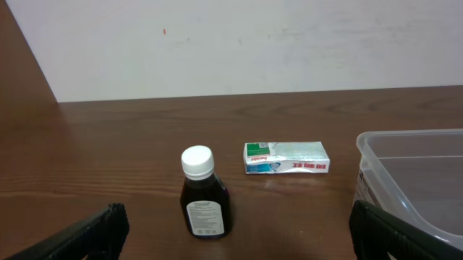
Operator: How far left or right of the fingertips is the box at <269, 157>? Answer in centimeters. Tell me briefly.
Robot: About 5.2cm right.
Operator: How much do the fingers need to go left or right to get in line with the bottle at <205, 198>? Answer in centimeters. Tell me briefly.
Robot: Roughly 2.7cm left for the bottle at <205, 198>.
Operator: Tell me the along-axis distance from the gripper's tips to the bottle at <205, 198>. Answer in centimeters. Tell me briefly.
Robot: 10.8cm ahead.
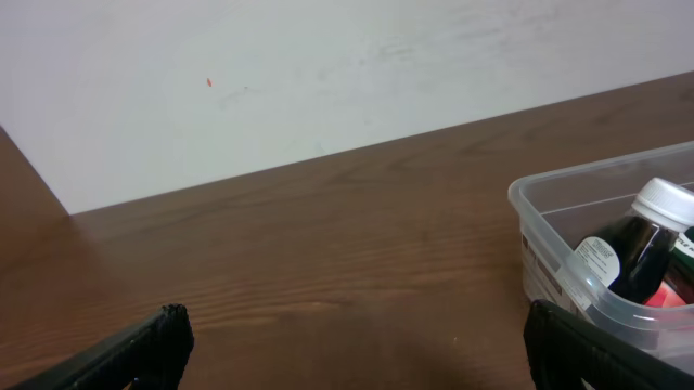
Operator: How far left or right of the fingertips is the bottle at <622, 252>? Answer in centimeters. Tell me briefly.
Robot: About 16.5cm right.
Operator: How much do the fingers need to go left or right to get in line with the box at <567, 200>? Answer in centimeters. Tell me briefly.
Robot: Roughly 16.6cm right for the box at <567, 200>.
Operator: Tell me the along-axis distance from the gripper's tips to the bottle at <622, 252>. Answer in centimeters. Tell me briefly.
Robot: 10.2cm ahead.
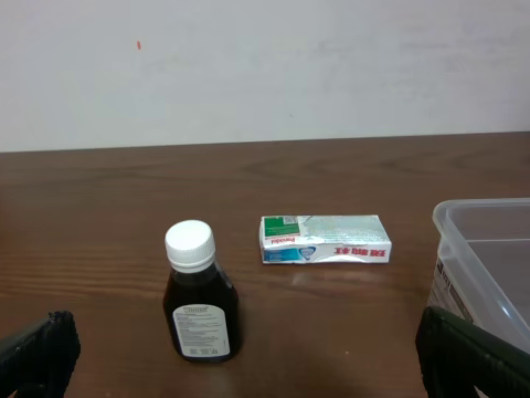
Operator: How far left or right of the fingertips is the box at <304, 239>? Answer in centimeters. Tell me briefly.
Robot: About 6.1cm right.
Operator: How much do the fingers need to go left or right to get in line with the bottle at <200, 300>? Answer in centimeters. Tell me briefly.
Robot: Roughly 2.5cm left for the bottle at <200, 300>.
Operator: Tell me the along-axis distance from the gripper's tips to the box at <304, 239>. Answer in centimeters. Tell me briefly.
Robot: 21.4cm ahead.
